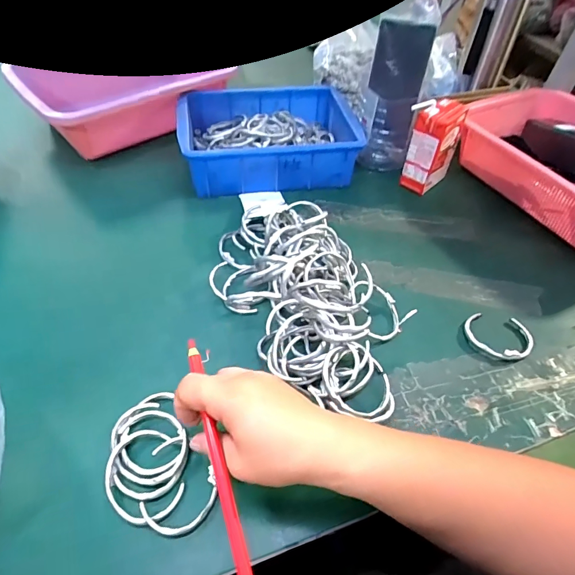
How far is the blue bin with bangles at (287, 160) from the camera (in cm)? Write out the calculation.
Edges: (179, 146), (364, 132)
Physical size ~ 26.7 cm
Size in the image = sqrt((364 - 179)**2 + (146 - 132)**2) = 186 px
Focal length ~ 400 px
Depth = focal length * physical size / size in the image = 400 * 26.7 / 186 = 57.4 cm
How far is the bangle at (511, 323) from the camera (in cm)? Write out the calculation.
Edges: (462, 332), (534, 342)
Physical size ~ 7.4 cm
Size in the image = sqrt((534 - 462)**2 + (342 - 332)**2) = 73 px
Depth = focal length * physical size / size in the image = 400 * 7.4 / 73 = 40.5 cm
